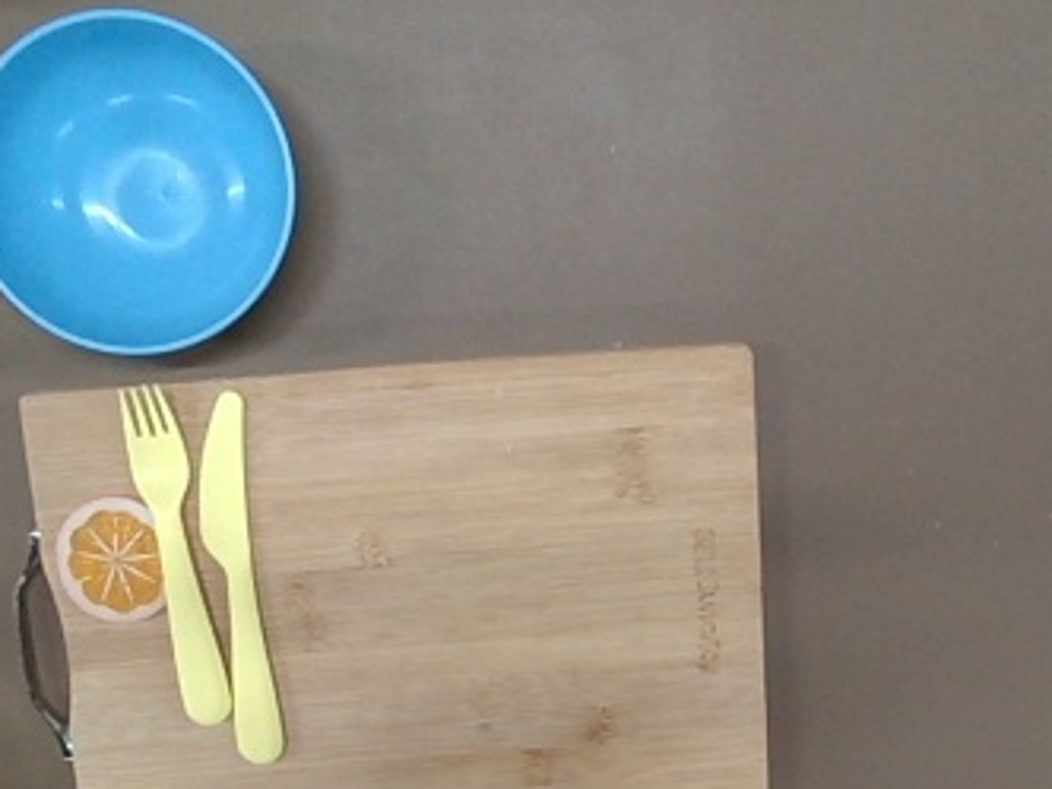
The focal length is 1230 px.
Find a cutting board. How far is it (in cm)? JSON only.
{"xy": [476, 613], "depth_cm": 57.2}
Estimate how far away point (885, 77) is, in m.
0.55
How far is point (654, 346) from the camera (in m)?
0.56
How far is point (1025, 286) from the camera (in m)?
0.57
